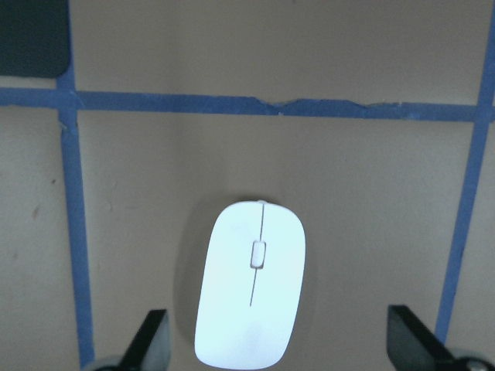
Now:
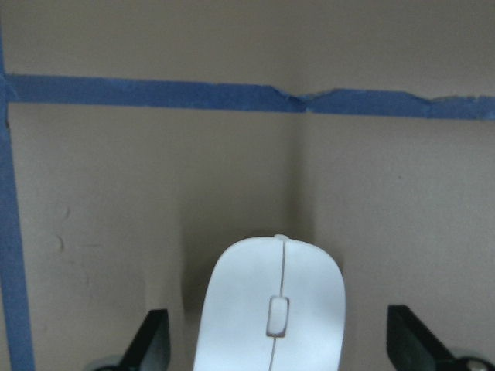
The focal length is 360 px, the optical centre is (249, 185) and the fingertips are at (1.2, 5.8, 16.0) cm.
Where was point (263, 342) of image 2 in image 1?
[248, 272]
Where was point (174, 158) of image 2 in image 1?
[188, 147]
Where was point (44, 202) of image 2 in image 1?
[100, 177]
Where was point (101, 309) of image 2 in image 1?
[137, 252]
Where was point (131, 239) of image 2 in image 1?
[158, 203]
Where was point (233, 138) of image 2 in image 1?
[228, 133]
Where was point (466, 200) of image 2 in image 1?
[395, 177]
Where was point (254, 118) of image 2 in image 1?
[243, 119]
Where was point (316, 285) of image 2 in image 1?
[285, 234]
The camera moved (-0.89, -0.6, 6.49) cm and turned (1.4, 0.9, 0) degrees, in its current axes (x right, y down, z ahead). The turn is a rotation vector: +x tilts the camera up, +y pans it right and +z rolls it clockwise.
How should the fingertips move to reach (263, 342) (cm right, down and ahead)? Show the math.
Match in image 1: (248, 272)
Lens distortion: small
With the camera's turn undone = (248, 272) rotated by (-1.4, -0.9, 0) degrees = (242, 281)
Parallax in y = 281 - 342 = -61 px
Pixels from centre = 281 - 185 = 96 px
Depth = (focal length · move down - pixels from centre · move ahead) / parallax = (360 · (-0.6) - 96 · 6.49) / (-61) = (-216 - 623.04) / (-61) = -839.04 / (-61) = 13.8 cm
Right of the camera = (x - centre x) · depth / focal length = (263 - 249) · 13.8 / 360 = 0.5 cm
Down from the camera = (y - centre y) · depth / focal length = (342 - 185) · 13.8 / 360 = 6.0 cm
From the fingertips = (right, down, depth) - fingertips = (0.5, 6.0, 13.8) - (1.2, 5.8, 16.0) = (-0.7, 0.2, -2.2) cm
Would the fingertips close on that exact spot? yes
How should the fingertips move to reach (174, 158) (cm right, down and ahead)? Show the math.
Match in image 1: (188, 147)
Lens distortion: small
With the camera's turn undone = (188, 147) rotated by (-1.4, -0.9, 0) degrees = (182, 156)
Parallax in x = 182 - 174 = 8 px, too small to triangulate
Depth by eye ≈ 14.1 cm
Right of the camera = (x - centre x) · depth / focal length = (174 - 249) · 14.1 / 360 = -2.9 cm
Down from the camera = (y - centre y) · depth / focal length = (158 - 185) · 14.1 / 360 = -1.1 cm
From the fingertips = (right, down, depth) - fingertips = (-2.9, -1.1, 14.1) - (1.2, 5.8, 16.0) = (-4.1, -6.9, -1.9) cm
Would the fingertips close on that exact spot? no
